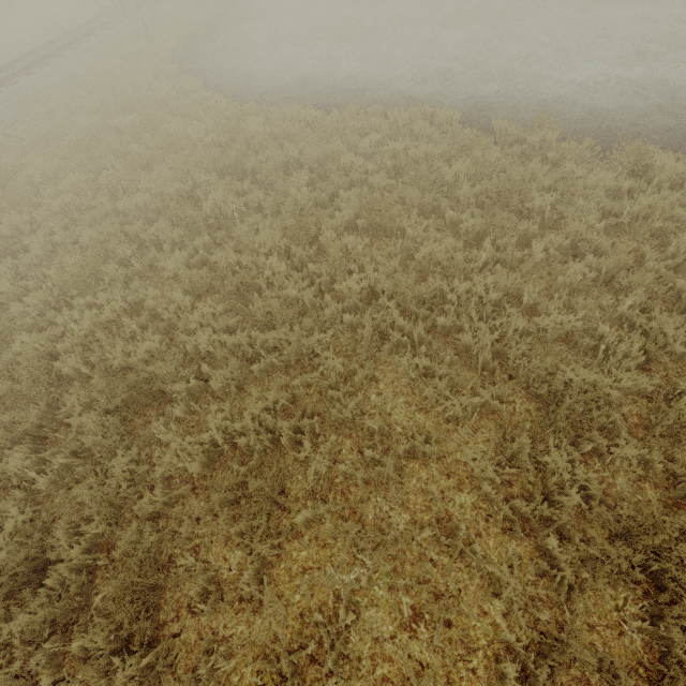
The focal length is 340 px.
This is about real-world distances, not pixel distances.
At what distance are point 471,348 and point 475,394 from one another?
609 mm

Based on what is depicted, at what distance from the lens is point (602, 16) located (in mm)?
11289

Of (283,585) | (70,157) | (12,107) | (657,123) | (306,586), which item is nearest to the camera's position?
(306,586)

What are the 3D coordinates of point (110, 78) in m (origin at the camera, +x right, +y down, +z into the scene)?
(-7.66, -8.73, 11.33)

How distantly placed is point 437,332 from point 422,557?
107 inches

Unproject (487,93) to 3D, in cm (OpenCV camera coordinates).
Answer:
(378, -654, 900)

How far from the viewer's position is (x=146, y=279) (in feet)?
20.6

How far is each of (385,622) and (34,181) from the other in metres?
11.9

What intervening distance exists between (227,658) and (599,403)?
4.40 metres

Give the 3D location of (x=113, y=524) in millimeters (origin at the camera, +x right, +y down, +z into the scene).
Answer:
(-2524, 1995, 3766)

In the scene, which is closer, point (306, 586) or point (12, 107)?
point (306, 586)

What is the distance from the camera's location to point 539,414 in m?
3.94

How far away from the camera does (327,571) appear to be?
3.34 metres

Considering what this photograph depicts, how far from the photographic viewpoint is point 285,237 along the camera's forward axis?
5.82 meters

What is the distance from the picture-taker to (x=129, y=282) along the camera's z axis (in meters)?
5.93

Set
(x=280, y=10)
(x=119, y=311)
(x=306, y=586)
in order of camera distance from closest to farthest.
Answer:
(x=306, y=586)
(x=119, y=311)
(x=280, y=10)

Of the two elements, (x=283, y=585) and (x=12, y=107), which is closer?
(x=283, y=585)

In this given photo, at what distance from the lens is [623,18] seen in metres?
10.9

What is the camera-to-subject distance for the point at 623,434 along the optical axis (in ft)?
11.6

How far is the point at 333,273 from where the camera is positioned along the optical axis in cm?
548

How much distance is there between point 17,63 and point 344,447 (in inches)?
875

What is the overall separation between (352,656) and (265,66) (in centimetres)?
1650
